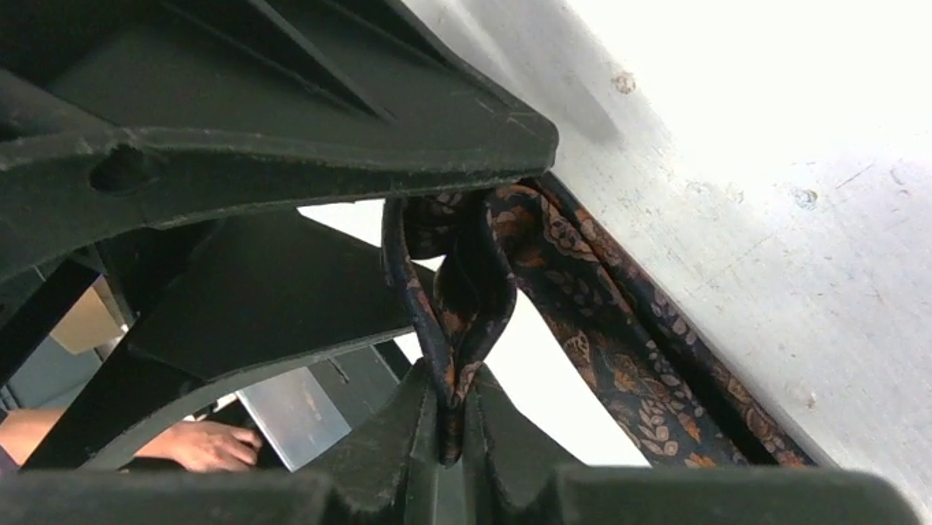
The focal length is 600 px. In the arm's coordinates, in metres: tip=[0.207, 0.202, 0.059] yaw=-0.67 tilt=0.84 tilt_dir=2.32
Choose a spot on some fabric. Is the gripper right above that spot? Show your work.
Fabric: at (519, 239)
Where the gripper would land: (551, 302)
Gap right in the image: about -0.014 m
Gap up in the image: about 0.014 m
Image right, in the arm's axes = (cos(yaw), sin(yaw)) = (cos(-0.67), sin(-0.67)) = (0.784, -0.621)
Image up, in the arm's axes = (-sin(yaw), cos(yaw)) = (0.621, 0.784)
Move = gap right * image right + gap up * image up = -0.014 * (0.784, -0.621) + 0.014 * (0.621, 0.784) = (-0.002, 0.020) m
Goal = tip + move = (0.207, 0.202) + (-0.002, 0.020) = (0.205, 0.222) m
Distance to move = sqrt((-0.002)^2 + 0.020^2) = 0.02010 m
Lined up (within 0.02 m)? 0.02010 >= 0.02, so no
